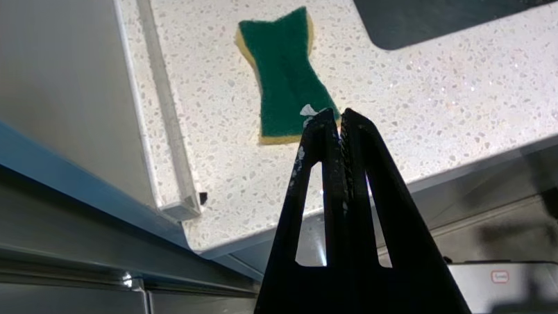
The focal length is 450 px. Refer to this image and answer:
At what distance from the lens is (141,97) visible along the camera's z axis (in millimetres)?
287

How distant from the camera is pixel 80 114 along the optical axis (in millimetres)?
194

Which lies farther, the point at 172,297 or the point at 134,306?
the point at 172,297

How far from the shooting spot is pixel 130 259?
0.309 meters

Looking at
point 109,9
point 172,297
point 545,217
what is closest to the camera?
point 109,9

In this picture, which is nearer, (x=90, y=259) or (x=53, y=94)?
(x=53, y=94)

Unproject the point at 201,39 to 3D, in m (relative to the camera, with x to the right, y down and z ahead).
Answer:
(-0.058, -0.089, 0.345)

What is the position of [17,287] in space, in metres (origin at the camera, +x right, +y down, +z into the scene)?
(-0.116, 0.058, 0.206)

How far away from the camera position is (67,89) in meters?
0.187

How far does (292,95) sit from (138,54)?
104 millimetres

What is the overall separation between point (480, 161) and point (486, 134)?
0.77 inches

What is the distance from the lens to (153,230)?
0.288m

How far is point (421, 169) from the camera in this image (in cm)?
29.7

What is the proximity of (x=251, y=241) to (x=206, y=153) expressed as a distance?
6.8 cm

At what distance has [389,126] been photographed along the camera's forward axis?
12.03 inches

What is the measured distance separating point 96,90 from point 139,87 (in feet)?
0.224

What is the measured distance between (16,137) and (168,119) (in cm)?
15.8

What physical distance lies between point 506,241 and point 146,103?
108.3 cm

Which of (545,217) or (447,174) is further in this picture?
(545,217)

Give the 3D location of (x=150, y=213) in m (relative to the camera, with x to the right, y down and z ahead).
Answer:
(-0.072, 0.032, 0.260)

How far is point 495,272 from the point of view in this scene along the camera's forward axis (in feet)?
2.797

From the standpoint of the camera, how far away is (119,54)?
10.89 inches

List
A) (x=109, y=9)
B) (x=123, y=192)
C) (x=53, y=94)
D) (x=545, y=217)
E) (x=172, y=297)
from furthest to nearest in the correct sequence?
(x=545, y=217)
(x=172, y=297)
(x=109, y=9)
(x=123, y=192)
(x=53, y=94)
